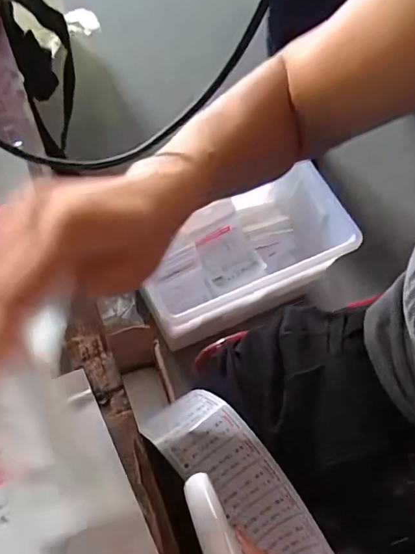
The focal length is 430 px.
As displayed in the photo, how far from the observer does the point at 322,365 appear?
42.5 centimetres

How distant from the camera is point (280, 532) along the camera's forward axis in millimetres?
382

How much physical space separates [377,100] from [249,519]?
0.369m

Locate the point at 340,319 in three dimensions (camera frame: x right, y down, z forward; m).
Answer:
(0.133, 0.058, 0.461)

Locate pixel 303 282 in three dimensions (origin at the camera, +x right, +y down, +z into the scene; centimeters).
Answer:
(22.5, 4.9, 111.1)

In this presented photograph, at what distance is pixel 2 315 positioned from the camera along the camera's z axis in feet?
0.622

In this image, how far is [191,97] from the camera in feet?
7.587

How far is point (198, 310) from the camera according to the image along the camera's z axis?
0.887 metres

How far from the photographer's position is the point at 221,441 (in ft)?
1.312

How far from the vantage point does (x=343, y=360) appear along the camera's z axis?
0.423 meters

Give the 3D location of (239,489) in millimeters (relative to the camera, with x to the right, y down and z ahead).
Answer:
(33, 219, 391)

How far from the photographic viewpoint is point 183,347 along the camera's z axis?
107.3cm

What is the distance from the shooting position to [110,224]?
22.2 centimetres
